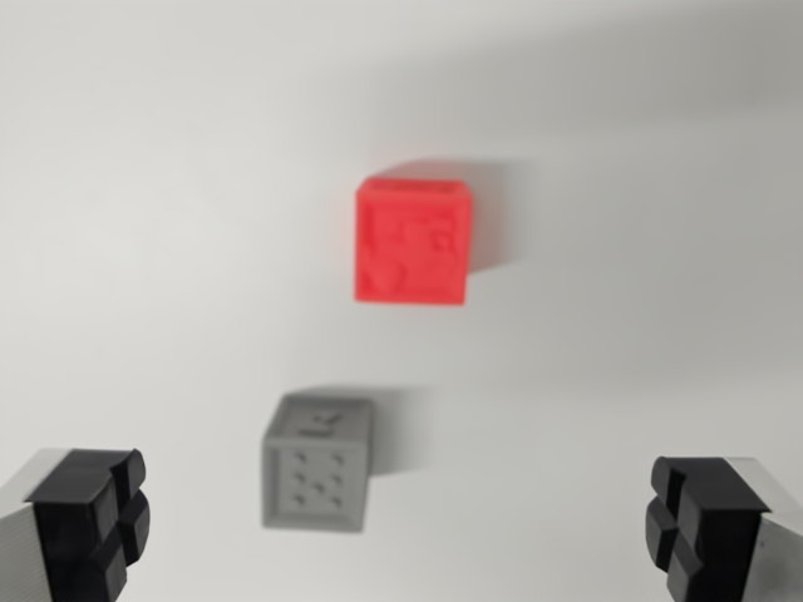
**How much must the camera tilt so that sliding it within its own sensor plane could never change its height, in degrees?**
17

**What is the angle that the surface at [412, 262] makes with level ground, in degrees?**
4

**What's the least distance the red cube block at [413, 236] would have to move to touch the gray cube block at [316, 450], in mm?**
76

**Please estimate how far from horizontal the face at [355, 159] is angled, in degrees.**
0

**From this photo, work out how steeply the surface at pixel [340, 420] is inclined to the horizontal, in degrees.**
87

